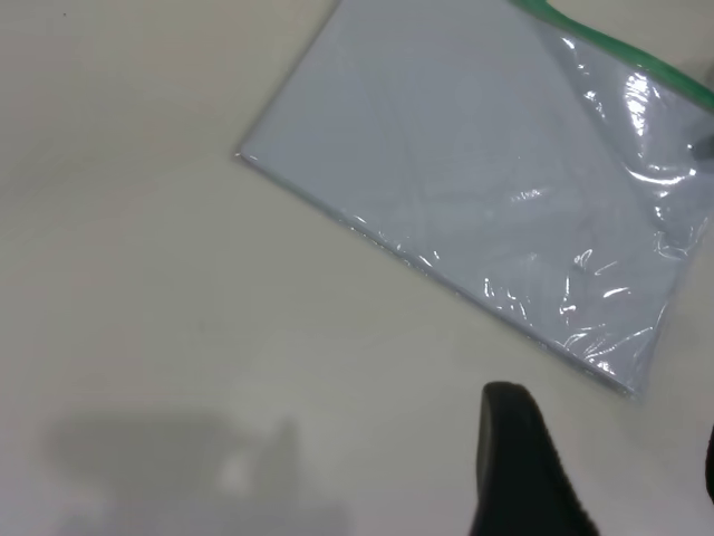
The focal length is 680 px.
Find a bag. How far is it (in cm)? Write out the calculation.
Position in the image: (479, 168)
Edge pixels: (320, 31), (687, 255)
Size in pixels = √((687 - 320)² + (255 - 31)²) = 430 px
Actual size ≈ 31.4 cm
Distance = focal length · actual size / size in pixels = 680 · 31.4 / 430 = 49.7 cm
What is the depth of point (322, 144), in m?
0.475
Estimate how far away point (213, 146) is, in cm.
45.9
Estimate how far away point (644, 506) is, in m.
0.463
